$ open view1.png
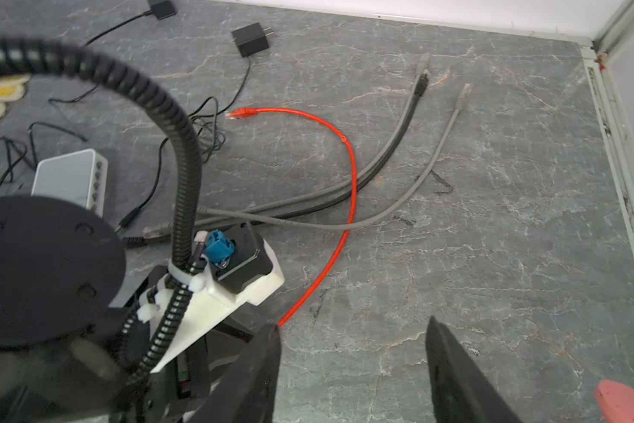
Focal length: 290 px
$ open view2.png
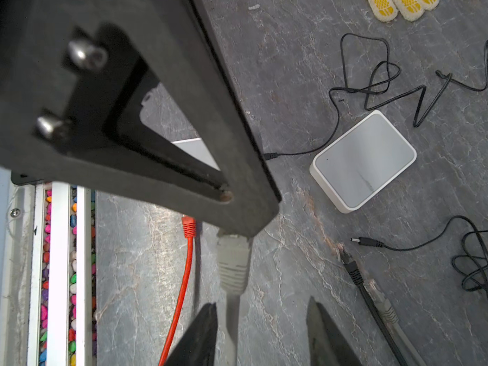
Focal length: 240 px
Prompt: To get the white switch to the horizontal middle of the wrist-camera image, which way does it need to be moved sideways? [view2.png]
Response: left

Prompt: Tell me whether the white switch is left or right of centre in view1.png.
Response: left

